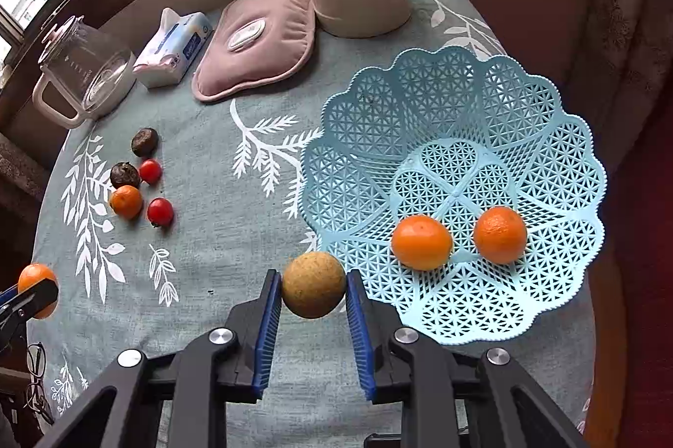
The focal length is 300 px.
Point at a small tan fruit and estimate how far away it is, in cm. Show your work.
Pixel: (313, 285)
Edges: (314, 251), (314, 318)
Size in the image = 318 − 251 = 67 px
Real size ≈ 2.7 cm
Depth = focal length × real size / size in the image = 300 × 2.7 / 67 = 12.1 cm
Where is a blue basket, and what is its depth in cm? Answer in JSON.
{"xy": [561, 157], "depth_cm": 16.9}
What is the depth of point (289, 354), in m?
0.214
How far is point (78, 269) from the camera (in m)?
0.336
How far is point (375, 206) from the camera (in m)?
0.232
